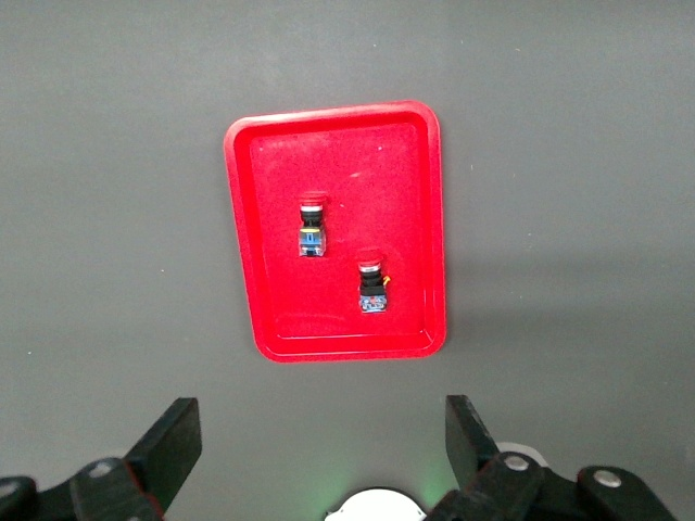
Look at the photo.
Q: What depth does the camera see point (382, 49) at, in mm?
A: Around 500 millimetres
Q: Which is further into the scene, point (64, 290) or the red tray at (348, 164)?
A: Point (64, 290)
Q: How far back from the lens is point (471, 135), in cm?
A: Around 51.8 centimetres
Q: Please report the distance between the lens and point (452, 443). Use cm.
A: Around 14.3 centimetres
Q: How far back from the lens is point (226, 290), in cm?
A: Around 60.4 centimetres
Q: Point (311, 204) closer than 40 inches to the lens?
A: Yep
